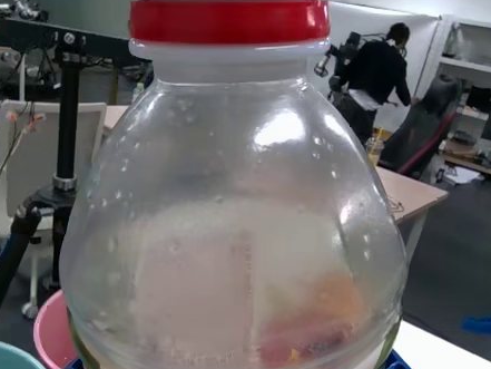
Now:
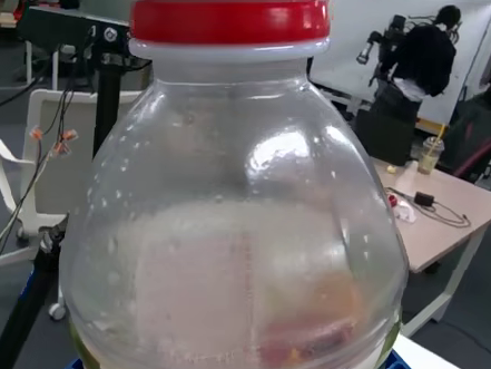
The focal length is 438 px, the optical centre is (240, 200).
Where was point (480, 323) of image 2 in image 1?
[430, 308]
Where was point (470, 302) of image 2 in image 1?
[421, 291]
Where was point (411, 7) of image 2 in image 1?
[364, 25]
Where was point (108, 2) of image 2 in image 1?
[73, 26]
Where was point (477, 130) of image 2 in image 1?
[417, 133]
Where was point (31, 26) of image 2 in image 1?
[7, 32]
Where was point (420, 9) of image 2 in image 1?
[371, 27]
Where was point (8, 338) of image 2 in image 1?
out of view
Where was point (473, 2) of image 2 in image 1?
[418, 20]
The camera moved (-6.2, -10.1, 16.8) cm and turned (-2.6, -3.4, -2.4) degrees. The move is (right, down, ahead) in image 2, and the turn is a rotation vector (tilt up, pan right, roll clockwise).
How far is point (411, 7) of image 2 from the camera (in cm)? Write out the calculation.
In image 1: (364, 25)
Lens distortion: small
Corrected for the turn = (364, 25) rotated by (2.6, 3.4, 2.4) degrees = (403, 4)
Shift in x = 403 - 411 = -8 px, too small to triangulate
Depth by eye ≈ 562.2 cm
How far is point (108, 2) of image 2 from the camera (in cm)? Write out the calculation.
In image 1: (73, 26)
Lens distortion: small
Corrected for the turn = (73, 26) rotated by (2.6, 3.4, 2.4) degrees = (107, 0)
Shift in y = 0 - 2 = -2 px, too small to triangulate
Depth by eye ≈ 717.4 cm
